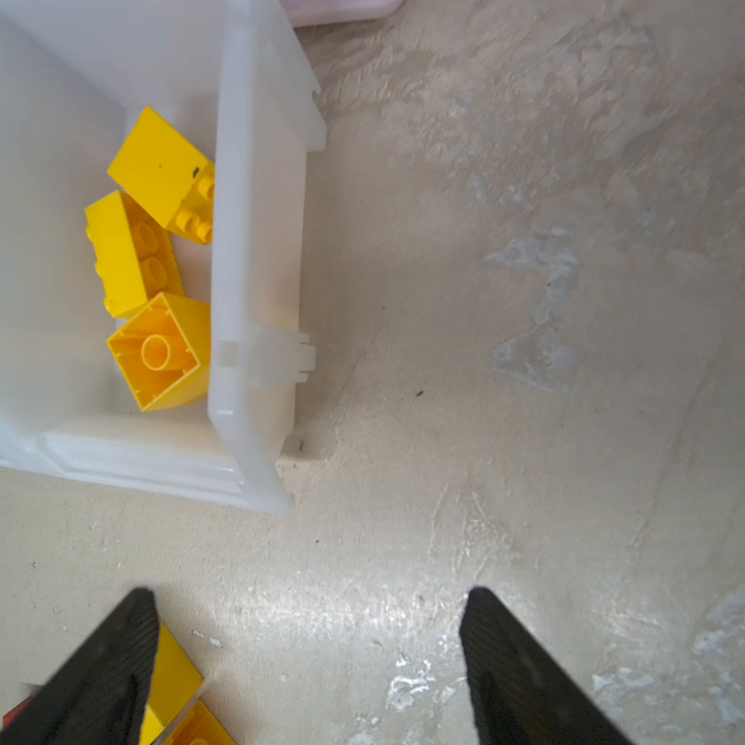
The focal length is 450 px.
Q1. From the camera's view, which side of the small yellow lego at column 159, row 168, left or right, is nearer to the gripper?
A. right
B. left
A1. A

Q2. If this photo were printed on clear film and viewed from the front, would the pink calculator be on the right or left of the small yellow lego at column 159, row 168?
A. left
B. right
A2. B

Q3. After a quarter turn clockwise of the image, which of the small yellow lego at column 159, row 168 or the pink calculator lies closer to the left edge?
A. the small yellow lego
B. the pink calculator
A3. A

